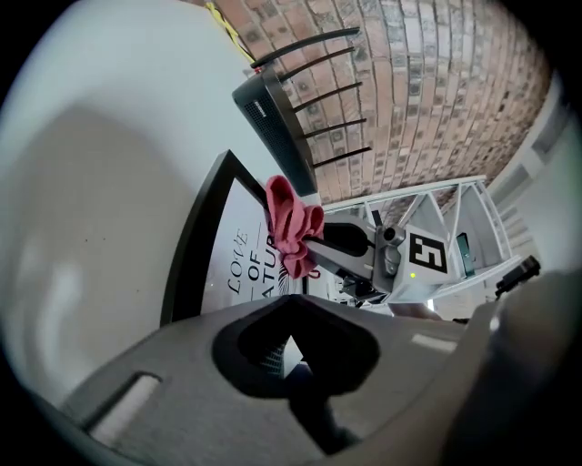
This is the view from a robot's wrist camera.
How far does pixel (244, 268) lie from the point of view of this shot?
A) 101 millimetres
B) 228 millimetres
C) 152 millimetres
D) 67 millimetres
A) 101 millimetres
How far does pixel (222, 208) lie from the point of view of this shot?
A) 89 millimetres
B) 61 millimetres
A) 89 millimetres
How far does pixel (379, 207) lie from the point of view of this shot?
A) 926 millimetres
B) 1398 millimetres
A) 926 millimetres
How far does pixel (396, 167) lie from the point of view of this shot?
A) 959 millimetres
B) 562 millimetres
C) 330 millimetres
B) 562 millimetres
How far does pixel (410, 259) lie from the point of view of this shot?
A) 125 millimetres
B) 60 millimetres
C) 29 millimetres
A) 125 millimetres
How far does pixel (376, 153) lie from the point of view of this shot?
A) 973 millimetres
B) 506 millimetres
B) 506 millimetres
